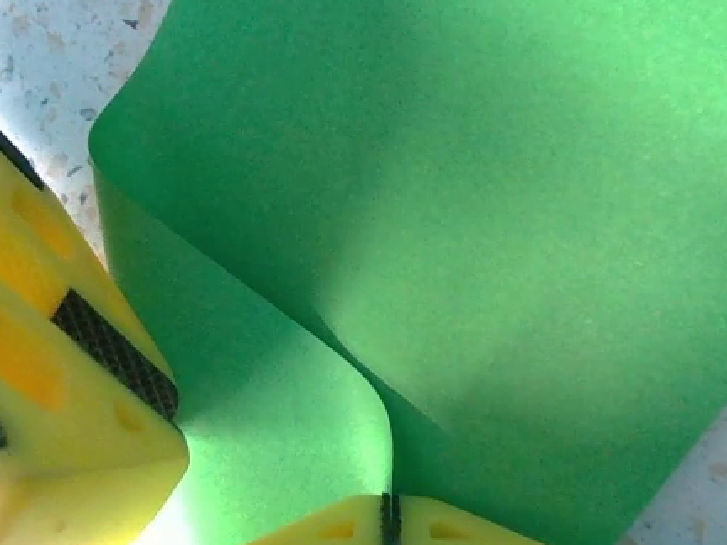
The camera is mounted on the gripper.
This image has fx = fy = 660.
I'd like the distance from the camera to the paper at (x=552, y=130). [millimetres] Approximately 84 mm.
How far into the scene is the spot at (x=17, y=234), counting from the camera? [millimetres] I'd say 75 mm.
Distance from camera to the spot at (x=145, y=347): does it exceed 170 mm? no
How far into the scene is the spot at (x=239, y=518), counting from the camera? [millimetres] The depth is 104 mm.
quick q: the spot at (x=564, y=332) under 40 mm from the cam? no
Can you measure the spot at (x=239, y=518) to the spot at (x=145, y=347)? [millimetres] It's about 33 mm.
How far apart are the paper at (x=552, y=130) and the spot at (x=564, y=332) in real space, point to point? [millimetres] About 26 mm apart.
